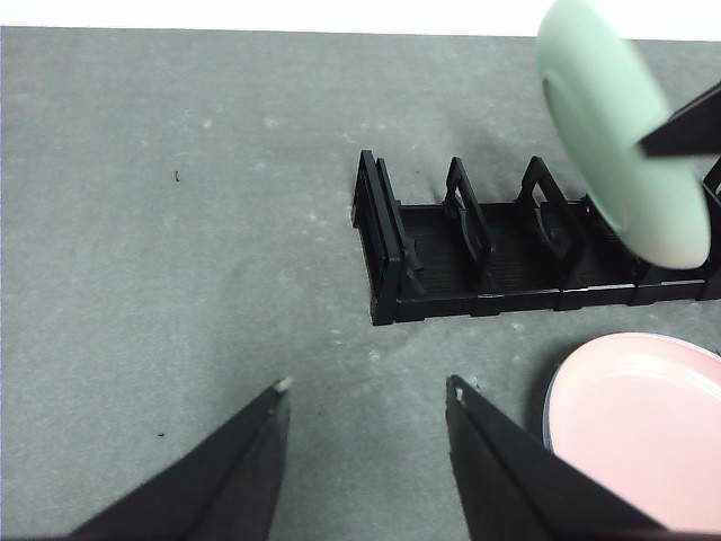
(1) Does the TCP fall short of the pink plate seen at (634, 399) after 400 millimetres along its heading?
Solution: nope
(2) The gripper should point straight at the pink plate. How far must it move in each in-plane direction? Give it in mm.
Solution: 198 millimetres to the right, 154 millimetres down
(3) The black rack seen at (459, 256) closer than 200 millimetres to the fingertips?
Solution: nope
